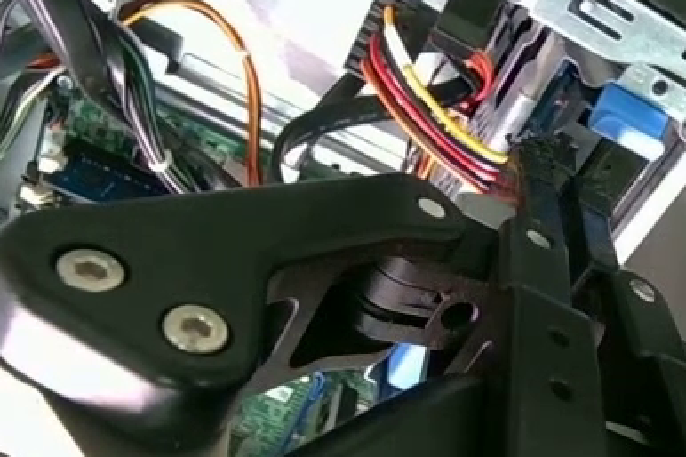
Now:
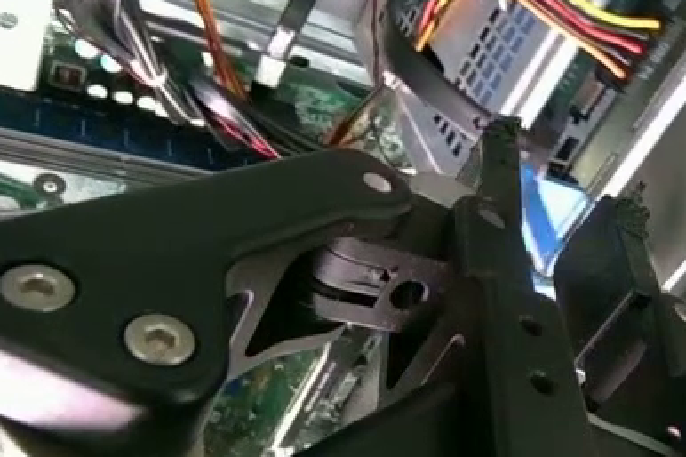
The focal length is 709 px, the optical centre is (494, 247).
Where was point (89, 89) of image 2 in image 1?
hidden
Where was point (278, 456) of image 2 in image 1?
out of view
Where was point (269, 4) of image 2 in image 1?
hidden
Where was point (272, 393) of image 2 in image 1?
out of view
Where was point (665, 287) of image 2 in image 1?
out of view
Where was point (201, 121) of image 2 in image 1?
hidden
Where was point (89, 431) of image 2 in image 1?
on the gripper
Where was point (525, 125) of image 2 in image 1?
hidden
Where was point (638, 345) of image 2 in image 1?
on the gripper
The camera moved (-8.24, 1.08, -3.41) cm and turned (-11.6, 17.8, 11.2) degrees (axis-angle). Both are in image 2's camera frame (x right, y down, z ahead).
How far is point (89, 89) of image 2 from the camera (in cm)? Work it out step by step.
In image 1: hidden, so can't triangulate
Estimated depth ~ 26.8 cm
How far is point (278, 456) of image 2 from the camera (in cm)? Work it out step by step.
In image 1: out of view, so can't triangulate
Estimated depth ~ 36.0 cm
